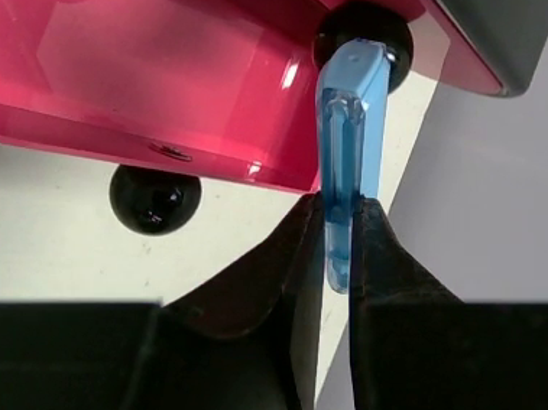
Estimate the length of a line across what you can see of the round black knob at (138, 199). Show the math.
True size ~ 3.1 cm
Endpoints: (108, 195), (195, 209)
Size in the image = sqrt((195 - 108)**2 + (209 - 195)**2) = 88 px
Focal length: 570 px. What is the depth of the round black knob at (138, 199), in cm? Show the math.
Distance from the camera = focal length * true size / size in the image = 570 * 3.1 / 88 = 20.1 cm
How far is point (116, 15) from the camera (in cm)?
20.9
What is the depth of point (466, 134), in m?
0.662
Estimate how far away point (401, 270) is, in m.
0.093
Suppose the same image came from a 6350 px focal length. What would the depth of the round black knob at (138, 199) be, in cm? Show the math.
Distance from the camera = focal length * true size / size in the image = 6350 * 3.1 / 88 = 223.7 cm
